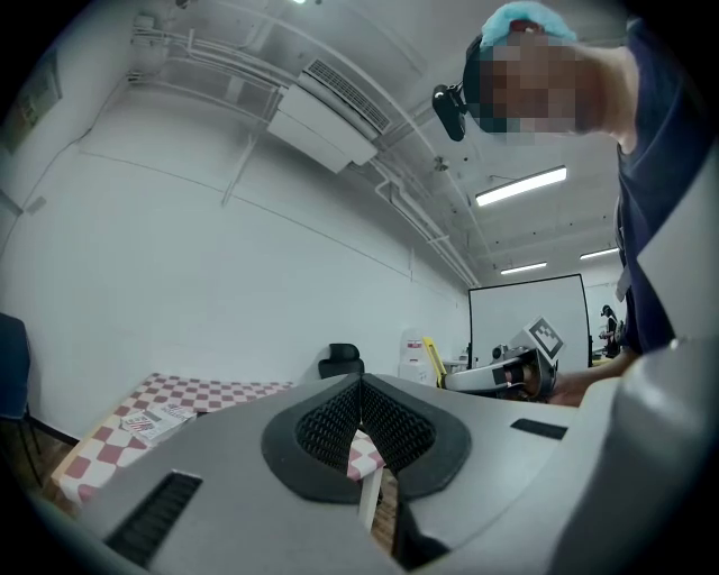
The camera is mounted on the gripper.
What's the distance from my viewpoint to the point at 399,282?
approximately 242 centimetres

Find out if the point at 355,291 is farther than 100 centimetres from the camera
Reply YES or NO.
YES

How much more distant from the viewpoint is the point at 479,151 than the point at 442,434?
approximately 168 centimetres

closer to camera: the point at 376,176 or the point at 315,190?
the point at 315,190

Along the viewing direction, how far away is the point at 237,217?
approximately 113 centimetres

